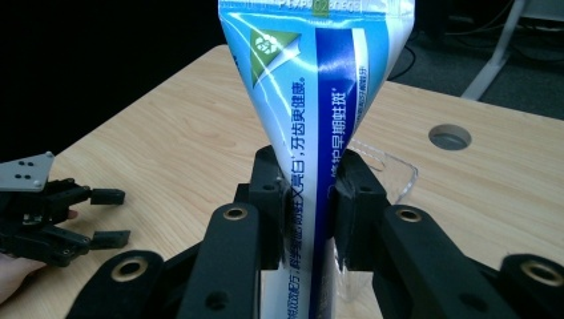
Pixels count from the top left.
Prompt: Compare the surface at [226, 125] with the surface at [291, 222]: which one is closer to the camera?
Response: The surface at [291, 222].

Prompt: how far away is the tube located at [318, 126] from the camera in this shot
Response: Approx. 79 mm.

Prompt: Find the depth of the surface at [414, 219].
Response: Approx. 71 mm.

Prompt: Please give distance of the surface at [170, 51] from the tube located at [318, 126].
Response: Approx. 1098 mm.

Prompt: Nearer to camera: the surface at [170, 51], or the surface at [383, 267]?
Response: The surface at [383, 267].

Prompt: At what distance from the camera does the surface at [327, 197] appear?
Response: Approx. 85 mm.

